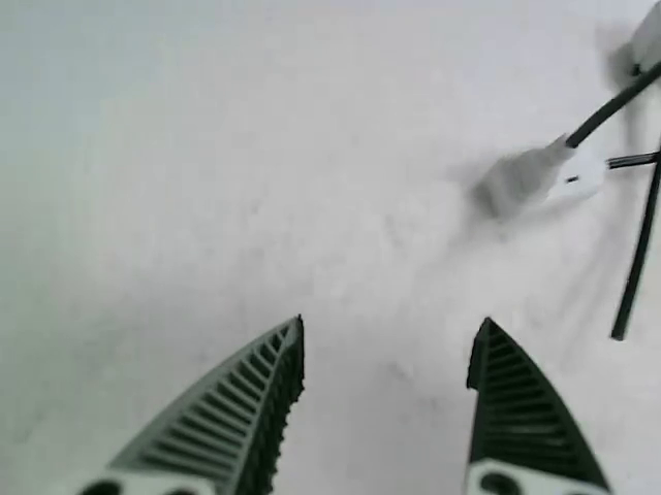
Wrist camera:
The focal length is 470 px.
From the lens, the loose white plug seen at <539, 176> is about 209 mm away.
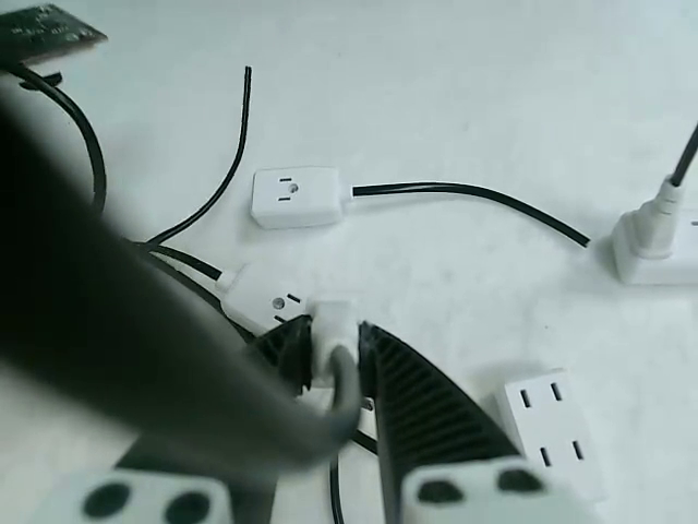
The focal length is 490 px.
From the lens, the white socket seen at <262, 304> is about 255 mm away.
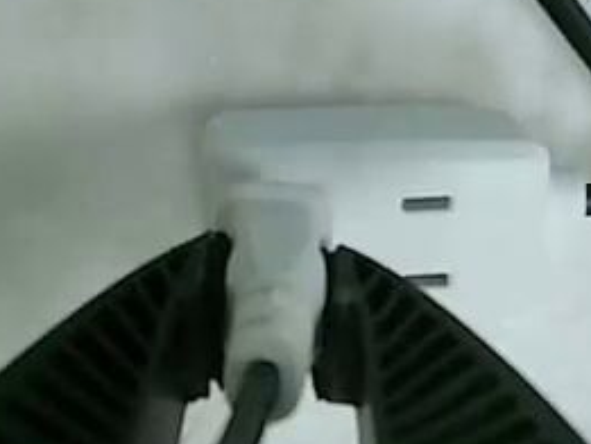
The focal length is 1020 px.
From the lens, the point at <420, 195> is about 149 mm away.
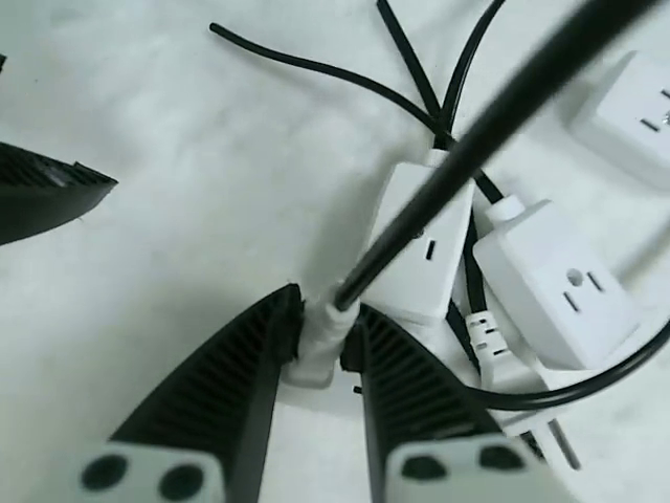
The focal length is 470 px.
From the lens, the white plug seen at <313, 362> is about 128 mm away.
